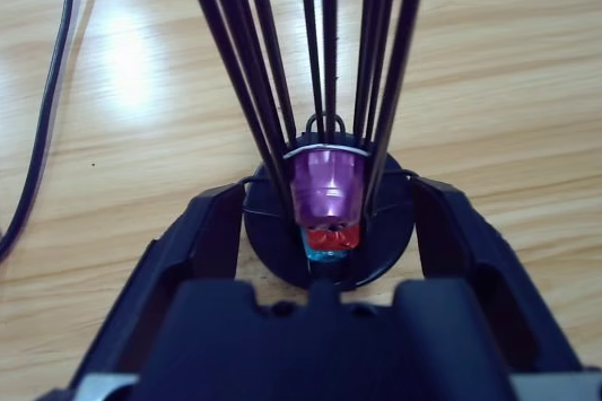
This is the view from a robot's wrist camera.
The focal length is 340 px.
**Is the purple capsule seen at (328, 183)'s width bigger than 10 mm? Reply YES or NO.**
YES

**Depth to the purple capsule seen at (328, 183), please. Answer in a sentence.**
From the viewpoint of this photo, the purple capsule seen at (328, 183) is 4.5 in away.

